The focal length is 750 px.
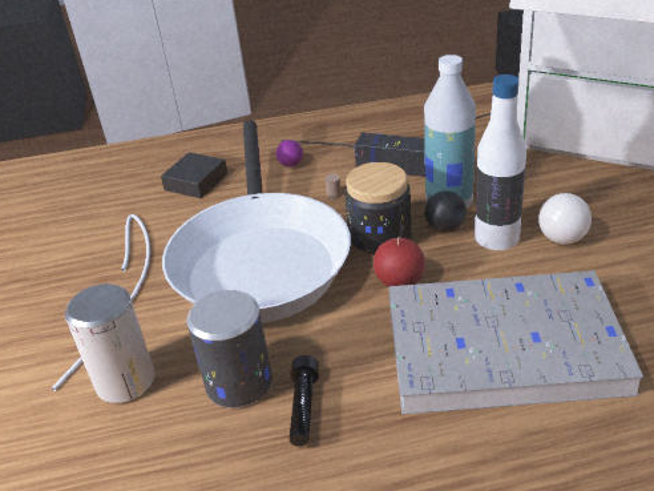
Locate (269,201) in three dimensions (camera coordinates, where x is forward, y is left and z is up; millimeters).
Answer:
(1057, 81, 62)

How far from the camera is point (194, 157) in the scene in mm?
1187

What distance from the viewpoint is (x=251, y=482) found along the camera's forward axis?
0.741 m

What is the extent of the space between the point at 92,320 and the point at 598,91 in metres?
0.748

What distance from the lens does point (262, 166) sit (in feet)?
3.939

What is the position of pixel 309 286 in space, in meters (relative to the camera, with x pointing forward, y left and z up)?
(0.955, 0.023, -0.052)

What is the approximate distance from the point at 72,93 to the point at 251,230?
194.8 cm

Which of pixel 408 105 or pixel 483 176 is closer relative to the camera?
pixel 483 176

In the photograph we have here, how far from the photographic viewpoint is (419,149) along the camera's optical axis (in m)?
1.114

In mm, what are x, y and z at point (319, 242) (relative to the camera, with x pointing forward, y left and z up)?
(1024, 10, 4)

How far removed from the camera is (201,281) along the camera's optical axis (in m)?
0.983

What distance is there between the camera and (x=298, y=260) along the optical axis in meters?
0.999

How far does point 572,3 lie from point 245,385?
1.886ft

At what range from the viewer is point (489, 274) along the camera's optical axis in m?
0.946

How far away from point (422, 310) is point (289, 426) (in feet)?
0.660

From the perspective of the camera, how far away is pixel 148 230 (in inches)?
42.90

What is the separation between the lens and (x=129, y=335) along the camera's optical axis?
2.602 feet

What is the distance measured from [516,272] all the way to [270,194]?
0.354 m

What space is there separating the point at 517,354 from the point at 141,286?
0.490 metres
